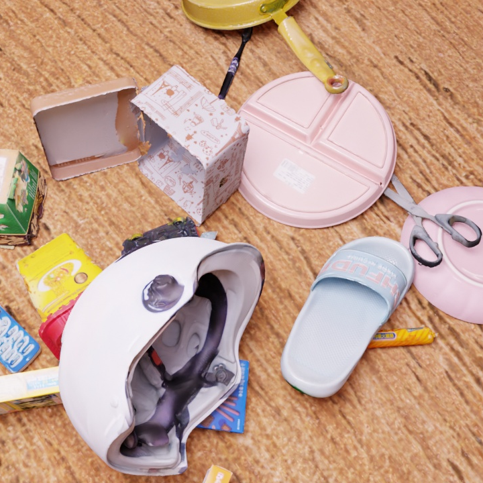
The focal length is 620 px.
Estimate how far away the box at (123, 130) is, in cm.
78.9
